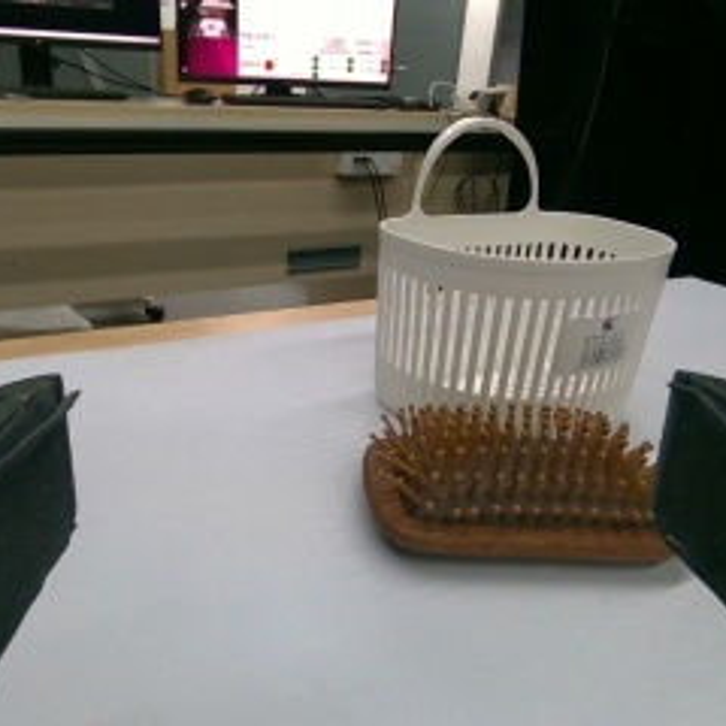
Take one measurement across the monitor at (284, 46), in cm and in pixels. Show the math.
Physical span ≈ 58.9 cm
Edge pixels: (179, 46), (391, 46)
Apparent span = 391 - 179 = 212 px
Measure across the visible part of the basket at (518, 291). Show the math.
Physical span ≈ 13.8 cm
Edge pixels: (380, 259), (664, 275)
Apparent span = √((664 - 380)² + (275 - 259)²) = 284 px
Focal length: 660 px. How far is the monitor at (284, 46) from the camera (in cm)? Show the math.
Distance from the camera = focal length × physical span / apparent span = 660 × 58.9 / 212 = 183.4 cm
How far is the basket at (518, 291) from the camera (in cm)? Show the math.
Distance from the camera = focal length × physical span / apparent span = 660 × 13.8 / 284 = 32.1 cm
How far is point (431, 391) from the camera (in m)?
0.336
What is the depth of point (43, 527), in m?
0.084
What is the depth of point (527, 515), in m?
0.253
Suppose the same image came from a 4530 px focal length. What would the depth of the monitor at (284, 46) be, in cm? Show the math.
Distance from the camera = focal length × physical span / apparent span = 4530 × 58.9 / 212 = 1258.6 cm
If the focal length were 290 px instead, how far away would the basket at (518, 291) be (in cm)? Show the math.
Distance from the camera = focal length × physical span / apparent span = 290 × 13.8 / 284 = 14.1 cm
